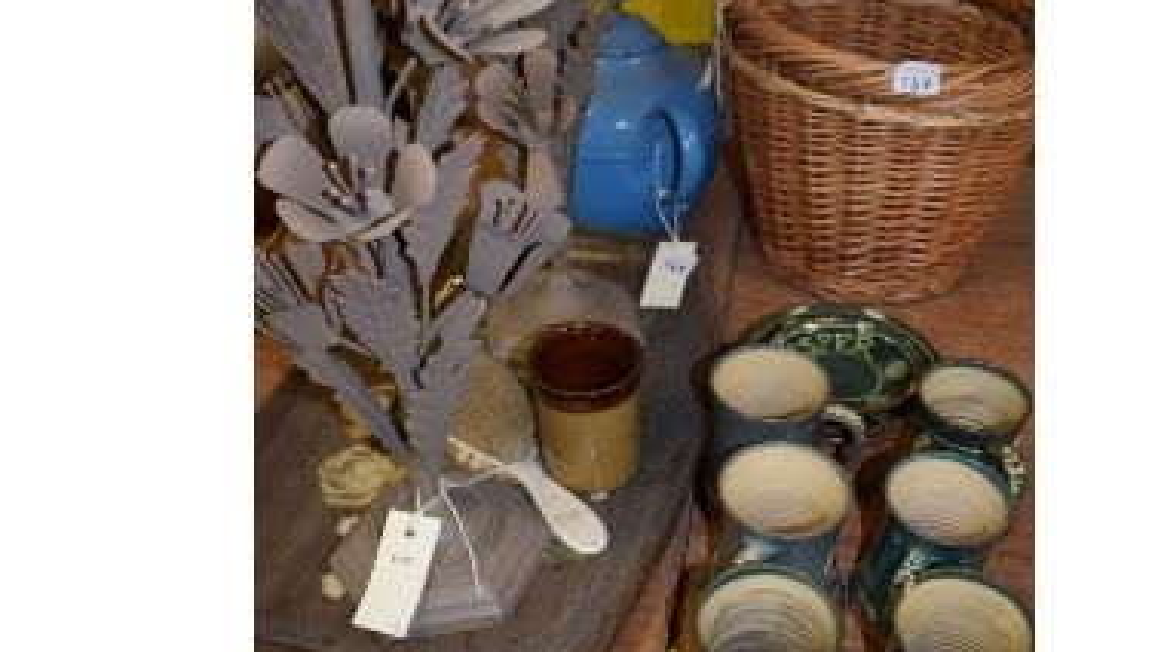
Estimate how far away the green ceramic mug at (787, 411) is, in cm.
86.5
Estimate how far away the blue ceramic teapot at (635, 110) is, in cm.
111.4
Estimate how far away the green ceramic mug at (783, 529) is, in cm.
77.3
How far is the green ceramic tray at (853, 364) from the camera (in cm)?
102.2
